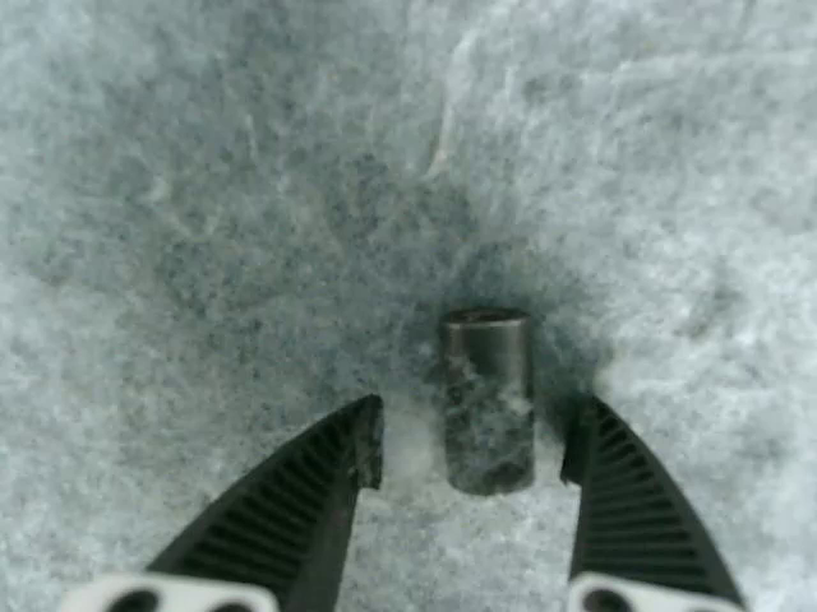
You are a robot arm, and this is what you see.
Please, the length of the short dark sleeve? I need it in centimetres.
About 3.7 cm
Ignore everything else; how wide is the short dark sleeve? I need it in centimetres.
About 1.7 cm
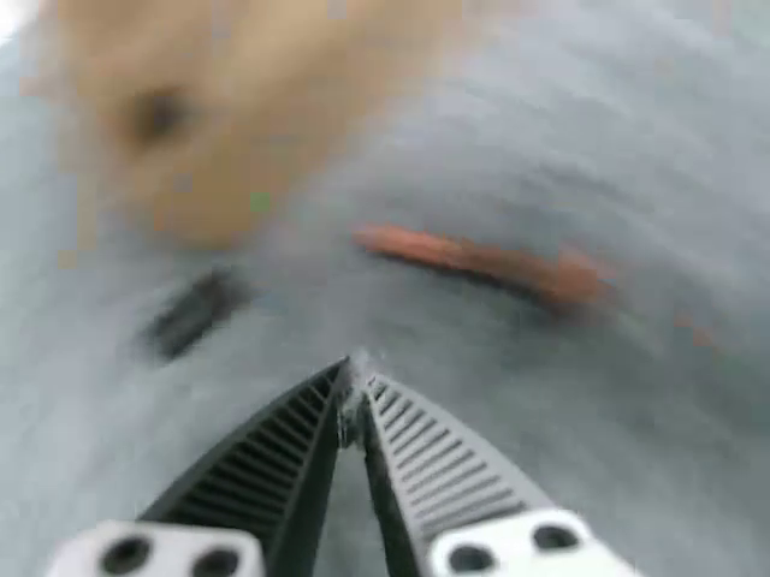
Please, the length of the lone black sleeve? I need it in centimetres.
About 4.6 cm
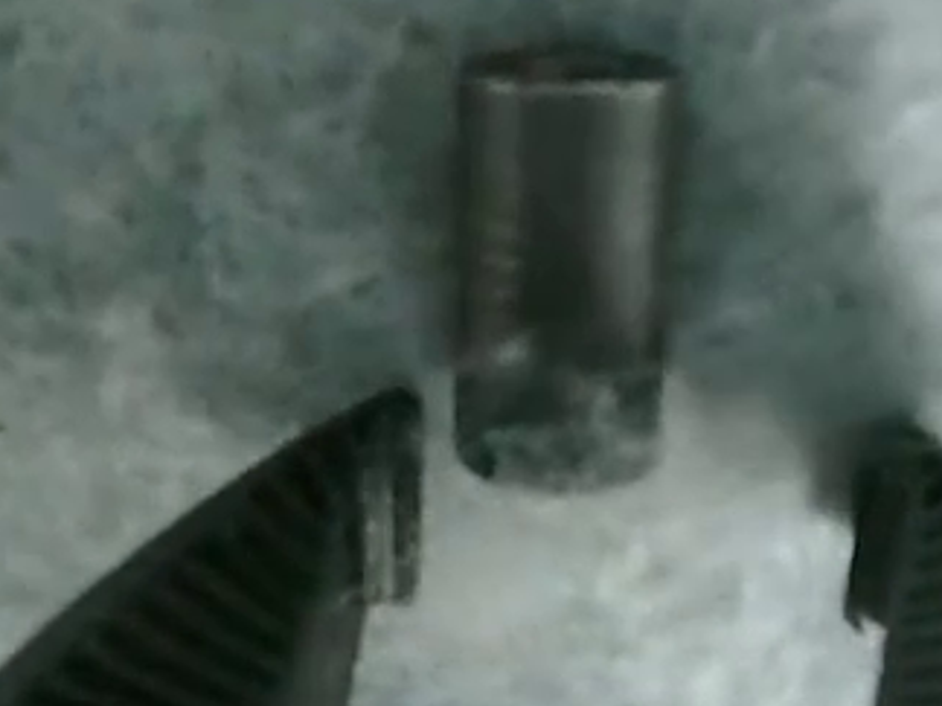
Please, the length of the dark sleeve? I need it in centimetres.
About 3.7 cm
